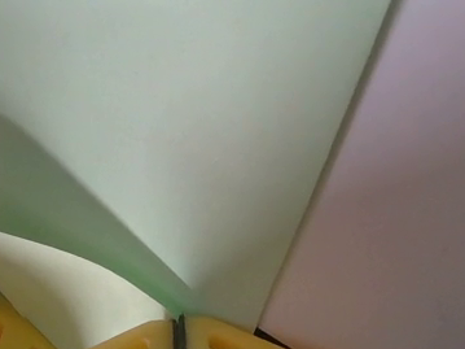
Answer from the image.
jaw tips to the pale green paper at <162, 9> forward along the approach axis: 2.0 cm.
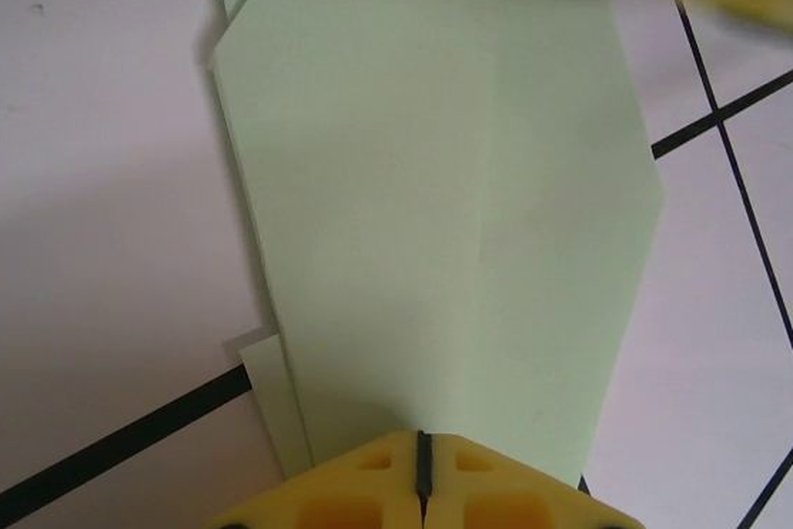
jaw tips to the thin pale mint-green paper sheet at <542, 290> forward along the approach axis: 3.5 cm.
